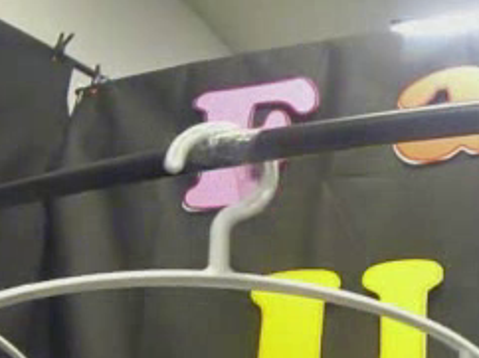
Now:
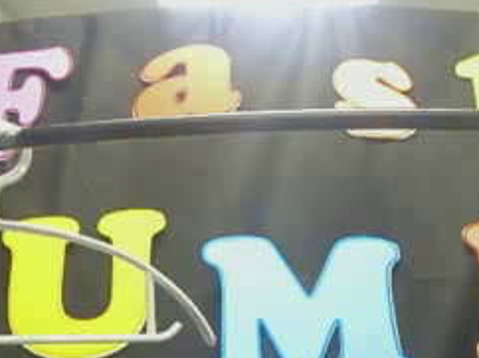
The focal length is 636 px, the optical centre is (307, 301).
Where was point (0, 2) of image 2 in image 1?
[231, 41]
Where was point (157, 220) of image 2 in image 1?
[433, 272]
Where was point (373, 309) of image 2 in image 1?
out of view
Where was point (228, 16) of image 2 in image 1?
out of view
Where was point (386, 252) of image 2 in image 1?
out of view
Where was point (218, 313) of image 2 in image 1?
out of view
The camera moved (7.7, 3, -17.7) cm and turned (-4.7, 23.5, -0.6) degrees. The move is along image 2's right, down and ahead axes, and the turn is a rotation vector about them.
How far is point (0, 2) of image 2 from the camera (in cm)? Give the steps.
Match in image 1: (231, 41)
Lens distortion: too large to triangulate
Depth by eye ≈ 279.4 cm
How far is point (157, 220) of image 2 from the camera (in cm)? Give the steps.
Match in image 1: (433, 272)
Lens distortion: too large to triangulate
Depth by eye ≈ 113.2 cm
